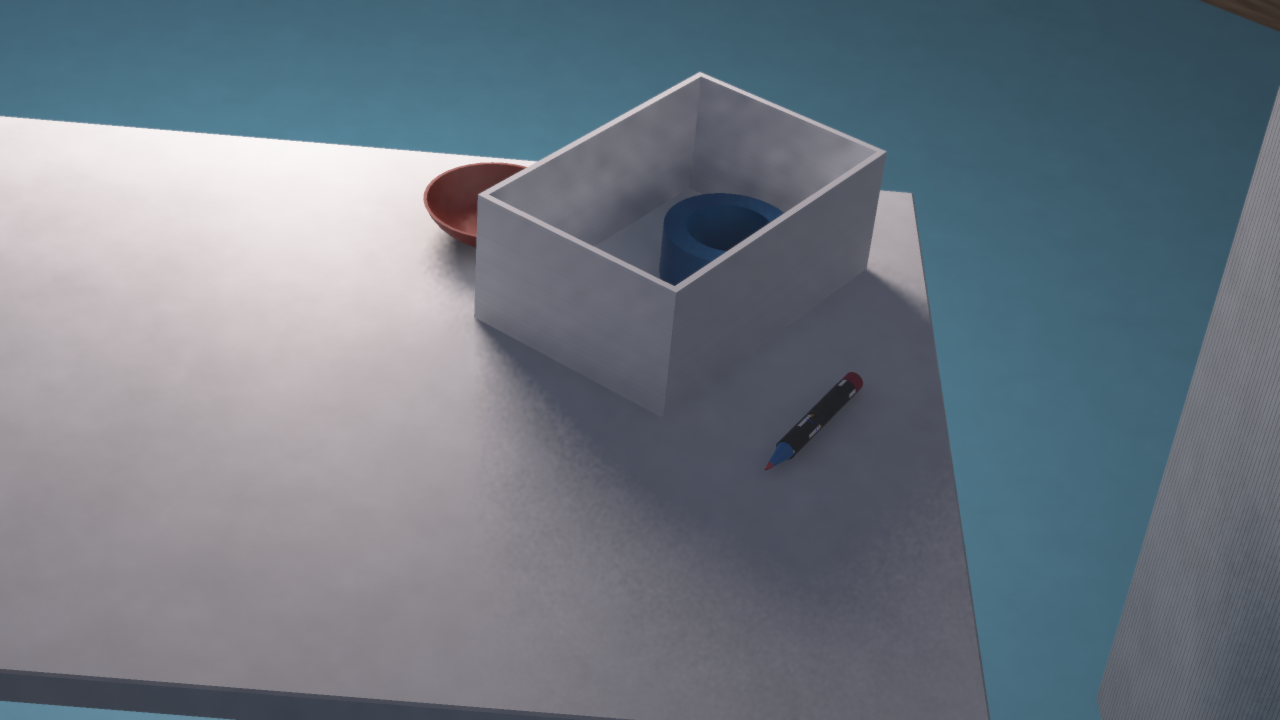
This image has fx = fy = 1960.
the spot at (x=1052, y=274) distance from lens: 299 centimeters
Distance (the spot at (x=1159, y=678), the marker near (x=816, y=419)): 68 centimeters
distance from camera to the marker near (x=816, y=419): 154 centimeters
est. distance the spot at (x=485, y=298) to the spot at (x=1052, y=274): 156 centimeters
the spot at (x=1140, y=631) depth (from camera): 210 centimeters
